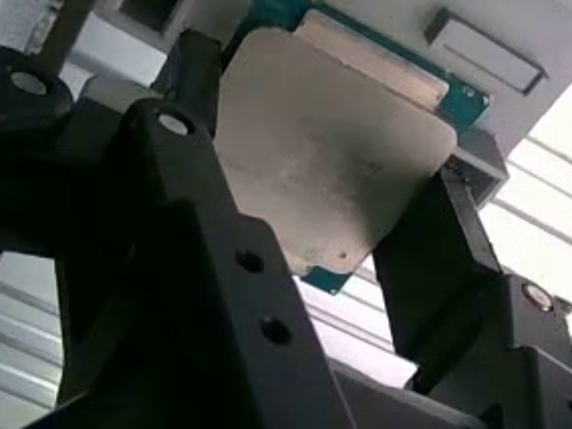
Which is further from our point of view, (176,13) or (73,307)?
(176,13)

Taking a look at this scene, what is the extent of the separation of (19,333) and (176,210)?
432mm

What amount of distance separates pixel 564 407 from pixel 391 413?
21 mm

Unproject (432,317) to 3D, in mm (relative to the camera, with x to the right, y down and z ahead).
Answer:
(24, 17, 132)

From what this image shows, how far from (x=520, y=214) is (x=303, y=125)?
32.4 centimetres

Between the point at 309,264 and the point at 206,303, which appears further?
the point at 309,264

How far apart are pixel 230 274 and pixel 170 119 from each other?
3.6 centimetres

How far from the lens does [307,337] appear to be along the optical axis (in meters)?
0.079

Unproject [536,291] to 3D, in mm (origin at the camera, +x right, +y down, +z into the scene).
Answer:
(38, 12, 123)

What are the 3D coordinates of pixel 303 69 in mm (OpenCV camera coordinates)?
(3, -24, 131)

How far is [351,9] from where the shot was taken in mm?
363

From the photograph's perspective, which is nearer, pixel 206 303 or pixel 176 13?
pixel 206 303

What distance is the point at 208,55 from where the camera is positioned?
0.136 meters

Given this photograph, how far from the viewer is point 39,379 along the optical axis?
51.1 cm

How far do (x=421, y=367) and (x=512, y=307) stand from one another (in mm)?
21

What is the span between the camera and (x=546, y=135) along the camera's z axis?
408 mm

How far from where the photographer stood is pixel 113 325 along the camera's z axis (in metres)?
0.093

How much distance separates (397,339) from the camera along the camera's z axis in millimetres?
138

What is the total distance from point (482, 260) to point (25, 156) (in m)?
0.072

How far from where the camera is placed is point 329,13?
133 millimetres

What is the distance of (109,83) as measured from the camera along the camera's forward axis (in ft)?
0.397

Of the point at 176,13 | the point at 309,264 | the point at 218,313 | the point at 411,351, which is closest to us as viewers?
the point at 218,313

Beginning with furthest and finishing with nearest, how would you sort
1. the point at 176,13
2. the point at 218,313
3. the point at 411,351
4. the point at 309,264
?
the point at 176,13 → the point at 309,264 → the point at 411,351 → the point at 218,313
